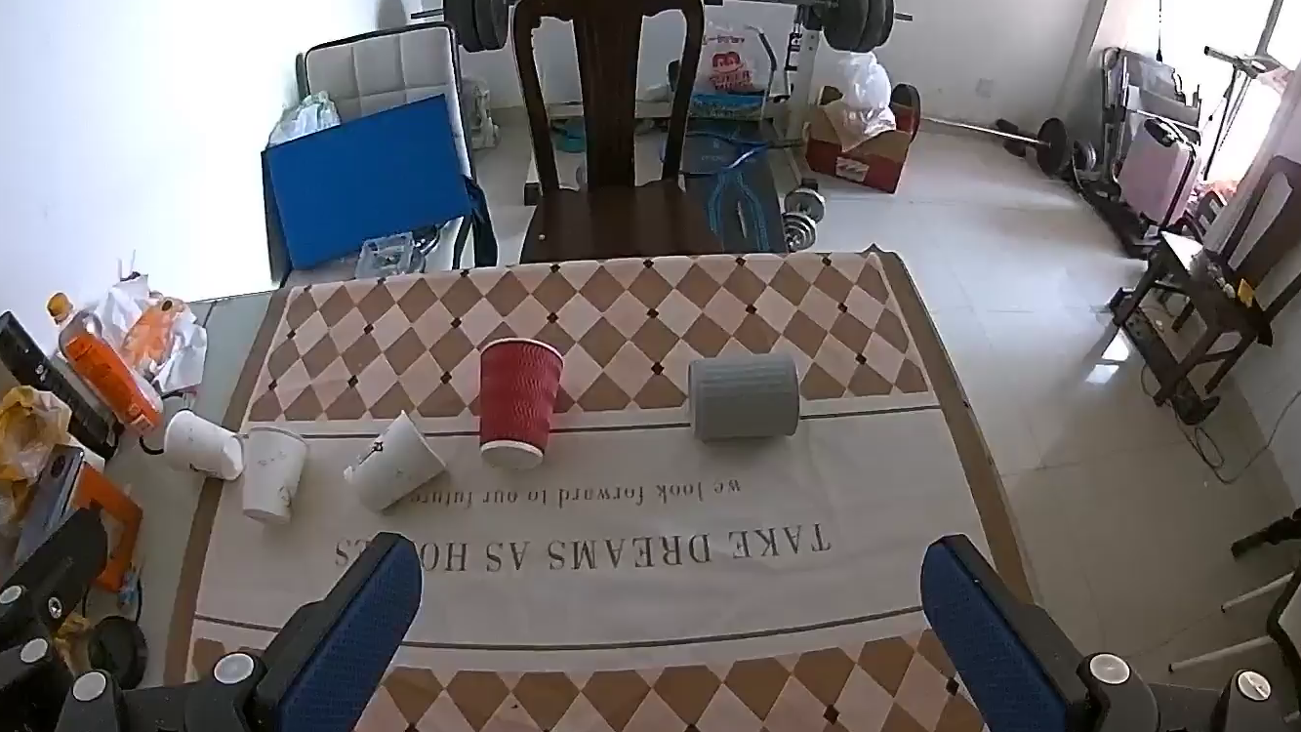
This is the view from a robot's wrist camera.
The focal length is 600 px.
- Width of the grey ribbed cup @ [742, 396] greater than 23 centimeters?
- No
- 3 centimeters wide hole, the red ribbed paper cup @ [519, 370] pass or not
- No
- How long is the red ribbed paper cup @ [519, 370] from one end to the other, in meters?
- 0.129 meters
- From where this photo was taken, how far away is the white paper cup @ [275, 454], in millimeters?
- 519 millimeters
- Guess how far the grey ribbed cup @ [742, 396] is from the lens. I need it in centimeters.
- 57.1 centimeters
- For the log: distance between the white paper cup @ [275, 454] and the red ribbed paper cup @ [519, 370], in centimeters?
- 27.8 centimeters
